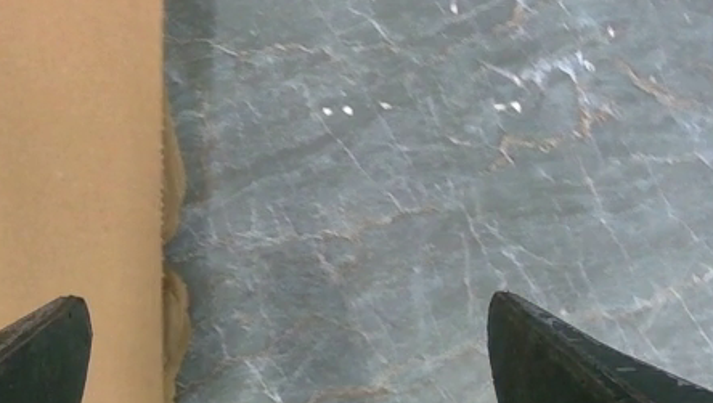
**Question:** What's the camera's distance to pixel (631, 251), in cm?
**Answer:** 25.2 cm

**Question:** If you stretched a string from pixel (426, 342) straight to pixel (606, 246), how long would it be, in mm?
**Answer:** 72 mm

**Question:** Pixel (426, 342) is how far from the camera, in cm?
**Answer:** 24.0 cm

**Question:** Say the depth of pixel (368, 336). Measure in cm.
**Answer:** 23.9 cm

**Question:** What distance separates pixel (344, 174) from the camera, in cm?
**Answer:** 24.9 cm

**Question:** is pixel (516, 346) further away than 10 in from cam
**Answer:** no

